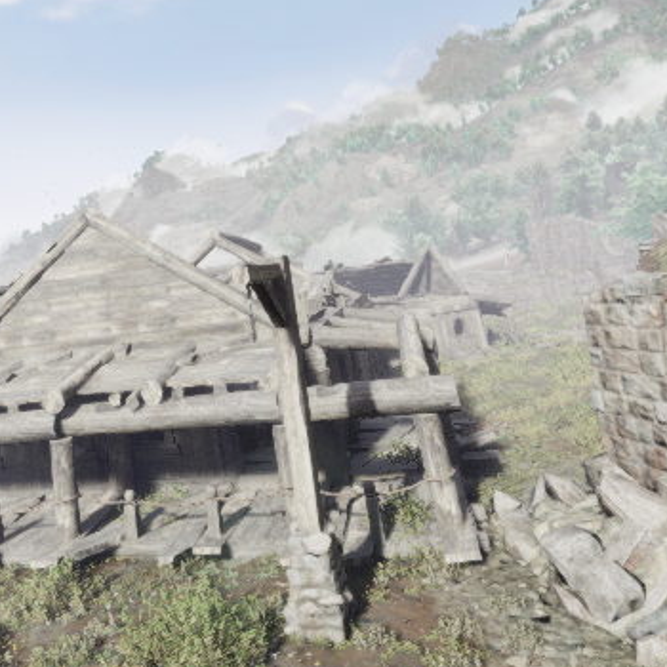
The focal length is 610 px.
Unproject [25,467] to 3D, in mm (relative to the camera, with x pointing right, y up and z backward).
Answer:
(-6954, -2979, -13400)

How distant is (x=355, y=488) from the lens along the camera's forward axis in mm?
12567

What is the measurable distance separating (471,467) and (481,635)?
575 centimetres

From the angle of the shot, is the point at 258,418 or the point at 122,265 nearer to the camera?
the point at 258,418

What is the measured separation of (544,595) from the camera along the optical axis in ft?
29.2

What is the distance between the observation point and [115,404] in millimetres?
11052

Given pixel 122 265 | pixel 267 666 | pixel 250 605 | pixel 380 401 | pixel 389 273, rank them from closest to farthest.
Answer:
pixel 267 666
pixel 250 605
pixel 380 401
pixel 122 265
pixel 389 273

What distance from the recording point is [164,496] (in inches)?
509

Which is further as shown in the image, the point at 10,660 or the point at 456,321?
the point at 456,321

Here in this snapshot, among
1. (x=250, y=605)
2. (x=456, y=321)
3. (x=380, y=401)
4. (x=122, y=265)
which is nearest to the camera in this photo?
(x=250, y=605)

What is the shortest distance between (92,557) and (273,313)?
6395 mm

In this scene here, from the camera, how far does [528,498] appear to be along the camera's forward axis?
1166 cm

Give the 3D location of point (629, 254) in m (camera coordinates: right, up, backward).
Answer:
(28.11, 8.13, -62.71)

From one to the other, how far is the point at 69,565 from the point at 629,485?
8404mm

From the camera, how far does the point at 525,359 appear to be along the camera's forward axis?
2212 cm

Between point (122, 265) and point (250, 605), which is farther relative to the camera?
point (122, 265)

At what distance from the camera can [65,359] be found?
499 inches

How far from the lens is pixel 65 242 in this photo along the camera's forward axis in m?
13.1

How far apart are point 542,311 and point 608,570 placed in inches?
1587

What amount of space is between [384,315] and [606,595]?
9.85 meters

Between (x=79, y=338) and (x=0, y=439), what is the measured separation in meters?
3.06

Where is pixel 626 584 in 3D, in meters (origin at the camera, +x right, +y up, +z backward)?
(3.32, -2.83, -8.09)

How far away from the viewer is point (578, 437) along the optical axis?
45.8 ft
